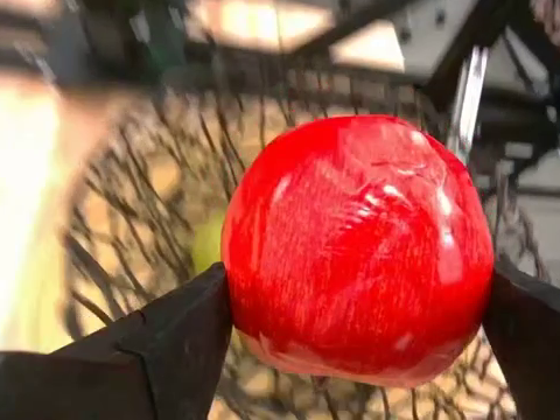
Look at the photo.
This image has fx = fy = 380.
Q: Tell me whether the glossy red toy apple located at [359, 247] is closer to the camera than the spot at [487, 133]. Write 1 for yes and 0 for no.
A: 1
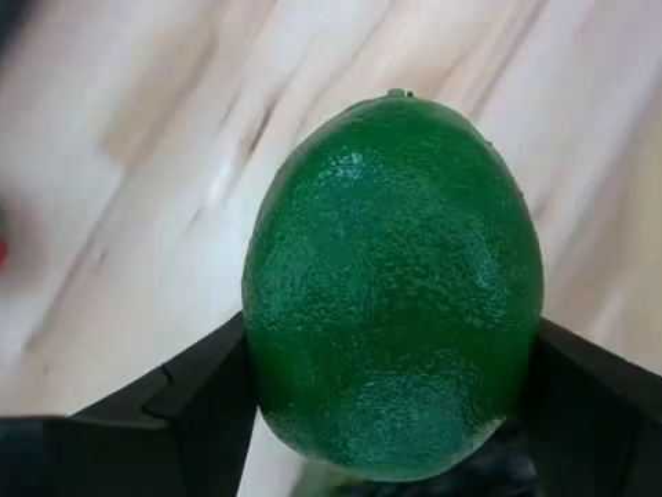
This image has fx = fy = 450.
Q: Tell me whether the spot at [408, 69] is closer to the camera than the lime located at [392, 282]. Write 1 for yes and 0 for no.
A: 0
